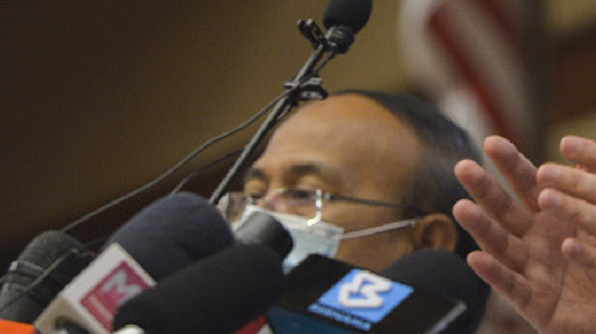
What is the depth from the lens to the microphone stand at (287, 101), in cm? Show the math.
Opposite edges: (313, 20), (219, 204)
True size parallel to the image plane ≈ 14.2 cm
Size in pixels = √((313 - 219)² + (204 - 20)²) = 207 px
Focal length ≈ 8580 px
Distance from the camera = focal length × true size / size in pixels = 8580 × 14.2 / 207 = 588.6 cm
